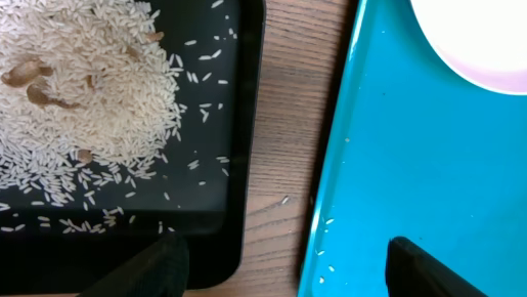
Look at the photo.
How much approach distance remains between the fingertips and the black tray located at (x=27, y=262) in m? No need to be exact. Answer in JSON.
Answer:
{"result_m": 0.07}
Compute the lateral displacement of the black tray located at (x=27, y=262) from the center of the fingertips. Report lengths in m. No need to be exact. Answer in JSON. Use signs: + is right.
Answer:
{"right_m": -0.16}
